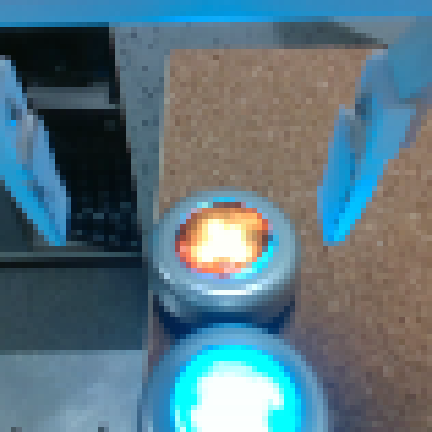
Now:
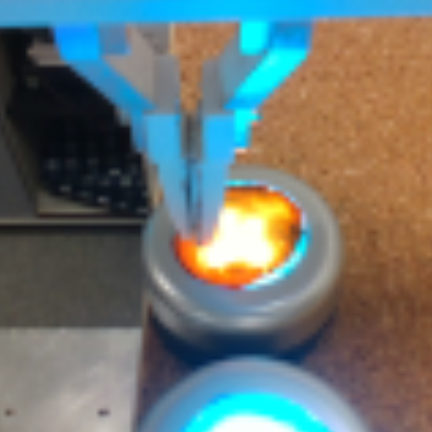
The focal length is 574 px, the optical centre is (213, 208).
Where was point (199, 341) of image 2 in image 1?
[194, 317]
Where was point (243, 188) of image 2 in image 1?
[224, 204]
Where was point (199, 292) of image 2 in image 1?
[193, 280]
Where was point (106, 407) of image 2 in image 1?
[106, 422]
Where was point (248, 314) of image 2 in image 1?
[229, 294]
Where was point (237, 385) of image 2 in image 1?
[221, 340]
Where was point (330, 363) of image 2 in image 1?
[292, 336]
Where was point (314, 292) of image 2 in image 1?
[276, 278]
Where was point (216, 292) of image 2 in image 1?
[205, 279]
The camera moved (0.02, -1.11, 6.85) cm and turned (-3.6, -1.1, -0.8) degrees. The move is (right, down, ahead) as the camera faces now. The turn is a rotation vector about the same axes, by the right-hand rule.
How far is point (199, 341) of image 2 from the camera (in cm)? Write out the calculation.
In image 1: (194, 317)
Lens distortion: small
Corrected for the turn = (194, 317) rotated by (3.6, 1.1, 0.8) degrees = (204, 280)
Shift in y = 280 - 341 = -61 px
Pixels from centre = 280 - 208 = 72 px
Depth = (focal length * move down - pixels from centre * move ahead) / shift = (574 * (-1.11) - 72 * 6.85) / (-61) = (-637.14 - 493.2) / (-61) = -1130.34 / (-61) = 18.5 cm
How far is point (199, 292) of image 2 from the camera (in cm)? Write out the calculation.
In image 1: (193, 280)
Lens distortion: small
Corrected for the turn = (193, 280) rotated by (3.6, 1.1, 0.8) degrees = (203, 243)
Shift in y = 243 - 292 = -49 px
Pixels from centre = 243 - 208 = 35 px
Depth = (focal length * move down - pixels from centre * move ahead) / shift = (574 * (-1.11) - 35 * 6.85) / (-49) = (-637.14 - 239.75) / (-49) = -876.89 / (-49) = 17.9 cm
